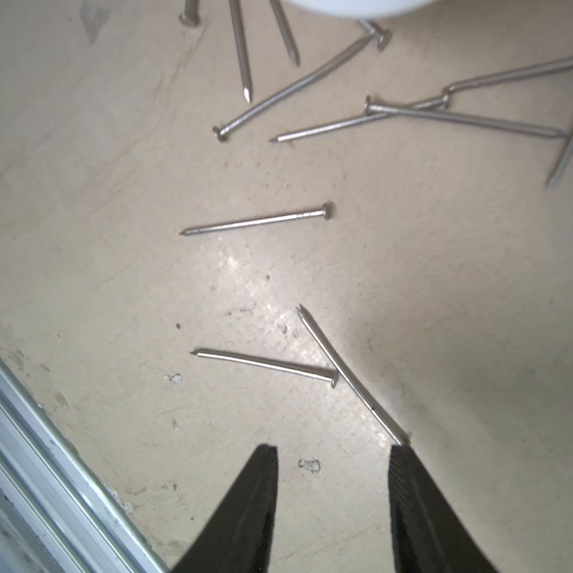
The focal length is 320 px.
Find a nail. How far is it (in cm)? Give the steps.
Position in the image: (441, 116)
Edges: (365, 104), (566, 132)
Size in the image = √((566 − 365)² + (132 − 104)²) = 203 px
Physical size ≈ 7.5 cm
Depth = focal length × physical size / size in the image = 320 × 7.5 / 203 = 11.8 cm
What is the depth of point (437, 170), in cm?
13.0
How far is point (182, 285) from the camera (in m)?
0.16
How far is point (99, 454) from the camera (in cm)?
18.4
